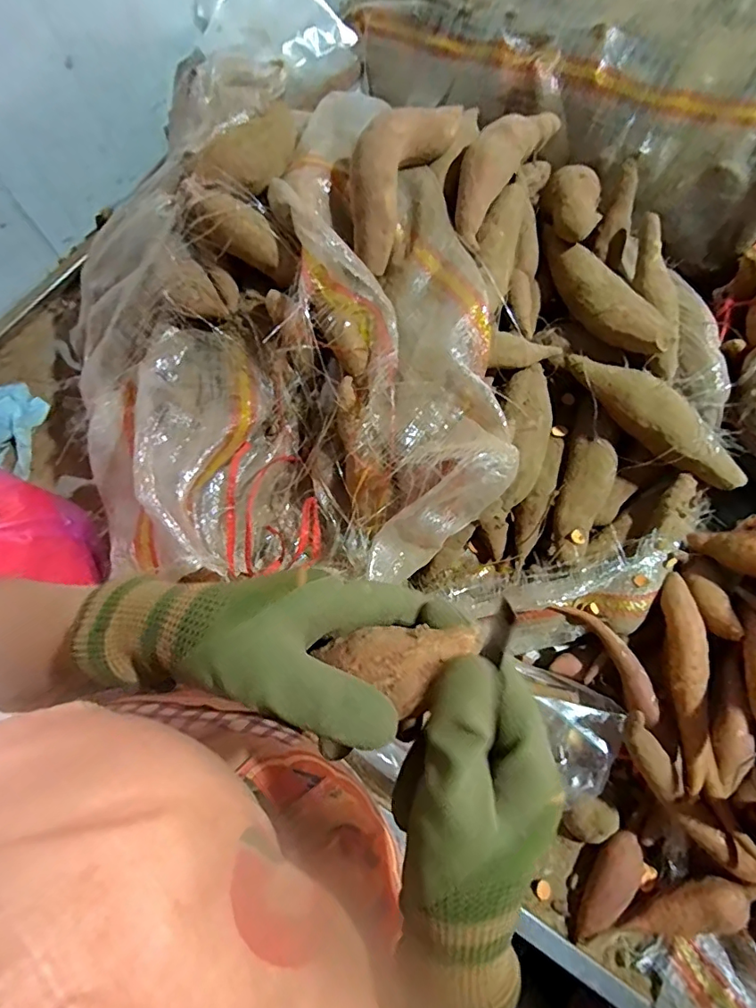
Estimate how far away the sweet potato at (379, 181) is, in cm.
47.0
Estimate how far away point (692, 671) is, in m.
0.426
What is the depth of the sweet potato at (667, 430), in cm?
49.7
